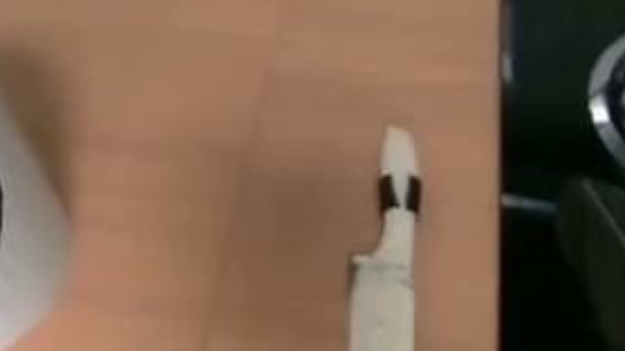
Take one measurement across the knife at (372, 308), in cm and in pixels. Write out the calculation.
Physical size ~ 4.4 cm
Opposite edges: (348, 307), (414, 310)
Apparent size = sqrt((414 - 348)**2 + (310 - 307)**2) = 66 px
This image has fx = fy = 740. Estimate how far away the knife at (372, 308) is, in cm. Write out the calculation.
Distance = focal length * physical size / apparent size = 740 * 4.4 / 66 = 49.3 cm
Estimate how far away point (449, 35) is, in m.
0.656
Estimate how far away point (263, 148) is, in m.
0.600
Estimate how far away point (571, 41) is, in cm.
63.4
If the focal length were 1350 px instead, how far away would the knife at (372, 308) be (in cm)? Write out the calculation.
Distance = focal length * physical size / apparent size = 1350 * 4.4 / 66 = 90.0 cm
